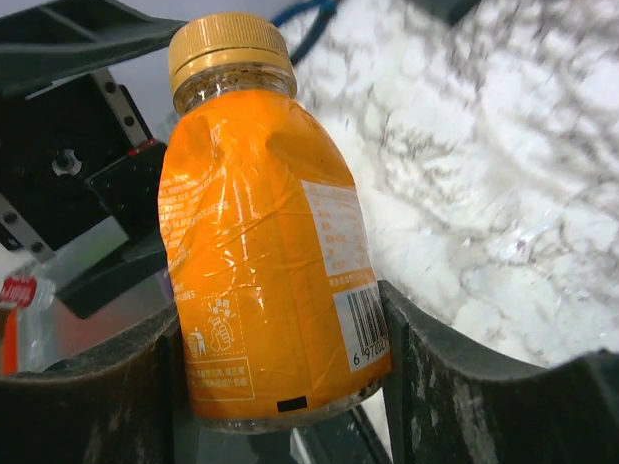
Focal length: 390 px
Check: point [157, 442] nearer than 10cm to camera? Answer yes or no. Yes.
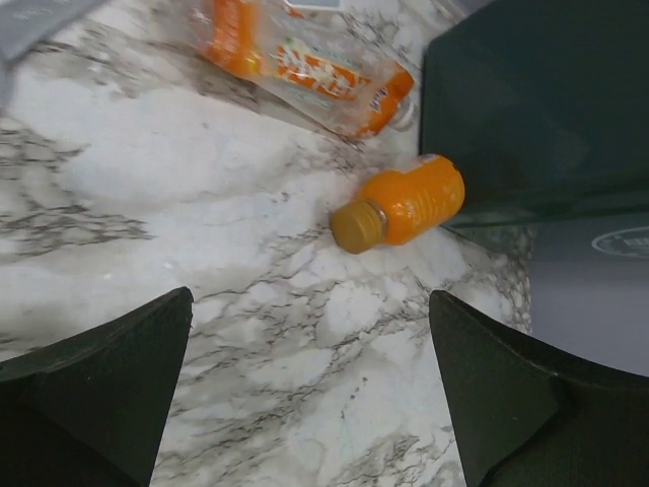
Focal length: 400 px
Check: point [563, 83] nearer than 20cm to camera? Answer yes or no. No.
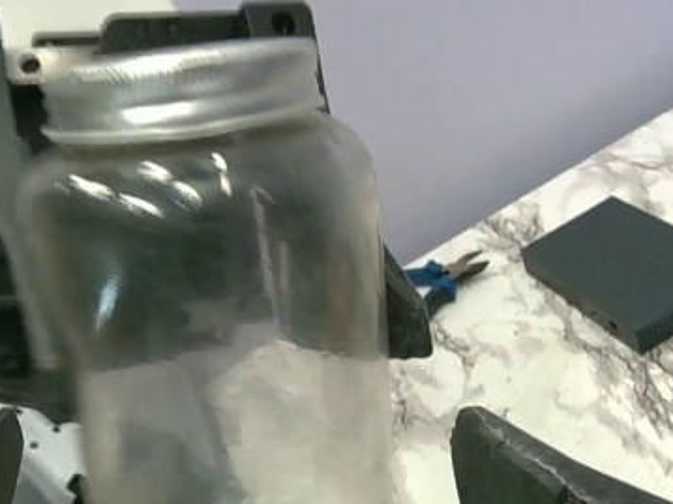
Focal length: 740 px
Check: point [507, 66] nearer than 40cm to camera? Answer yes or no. No.
